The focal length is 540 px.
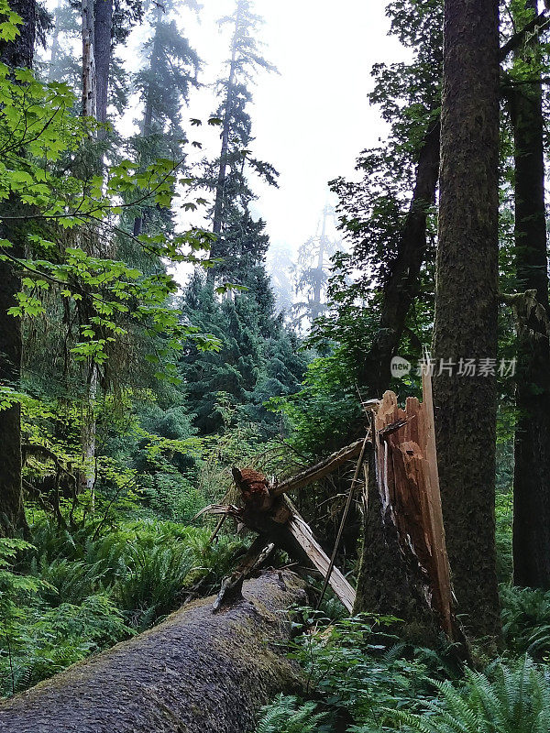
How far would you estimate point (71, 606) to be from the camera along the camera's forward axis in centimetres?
458

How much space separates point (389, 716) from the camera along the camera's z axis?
233 centimetres

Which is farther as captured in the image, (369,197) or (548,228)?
(548,228)

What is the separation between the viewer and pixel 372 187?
9125 mm

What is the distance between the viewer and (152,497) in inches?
555

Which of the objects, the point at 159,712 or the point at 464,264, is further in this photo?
the point at 464,264

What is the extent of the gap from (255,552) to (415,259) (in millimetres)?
5793

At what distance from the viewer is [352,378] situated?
8.51 metres

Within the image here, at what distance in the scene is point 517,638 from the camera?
5.23m

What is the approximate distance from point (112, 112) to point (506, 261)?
81.4 ft

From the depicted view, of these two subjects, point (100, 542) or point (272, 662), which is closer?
point (272, 662)

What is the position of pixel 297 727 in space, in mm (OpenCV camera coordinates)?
(95, 1527, 2277)

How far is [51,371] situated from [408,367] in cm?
544

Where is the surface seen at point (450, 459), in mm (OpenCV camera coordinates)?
(1547, 820, 4754)

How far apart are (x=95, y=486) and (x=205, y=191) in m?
17.8

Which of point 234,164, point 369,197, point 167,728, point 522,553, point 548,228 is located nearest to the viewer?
point 167,728

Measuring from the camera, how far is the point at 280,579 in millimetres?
4801

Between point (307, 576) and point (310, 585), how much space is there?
158mm

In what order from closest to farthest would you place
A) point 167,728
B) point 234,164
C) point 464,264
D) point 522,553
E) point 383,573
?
point 167,728 < point 383,573 < point 464,264 < point 522,553 < point 234,164

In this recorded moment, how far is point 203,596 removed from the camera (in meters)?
5.75

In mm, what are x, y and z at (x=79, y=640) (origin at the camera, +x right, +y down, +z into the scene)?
(-1409, 1970, 3883)

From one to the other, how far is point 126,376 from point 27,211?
2884mm

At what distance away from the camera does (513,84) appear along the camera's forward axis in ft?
23.2
